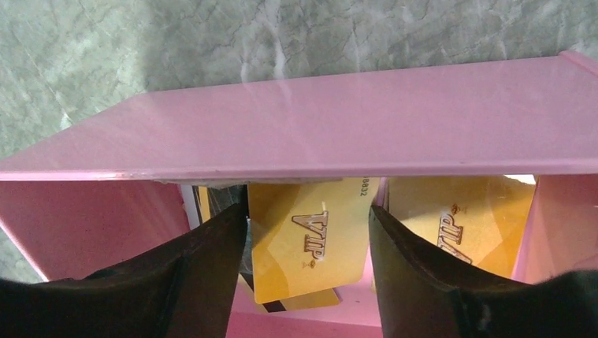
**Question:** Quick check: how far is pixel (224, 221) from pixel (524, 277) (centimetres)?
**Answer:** 12.6 centimetres

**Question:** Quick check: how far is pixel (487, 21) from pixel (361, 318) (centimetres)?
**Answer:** 16.1 centimetres

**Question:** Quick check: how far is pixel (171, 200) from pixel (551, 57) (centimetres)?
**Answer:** 16.6 centimetres

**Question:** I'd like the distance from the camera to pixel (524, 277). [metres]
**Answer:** 0.138 metres

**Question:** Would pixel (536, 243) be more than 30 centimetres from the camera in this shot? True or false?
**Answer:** false

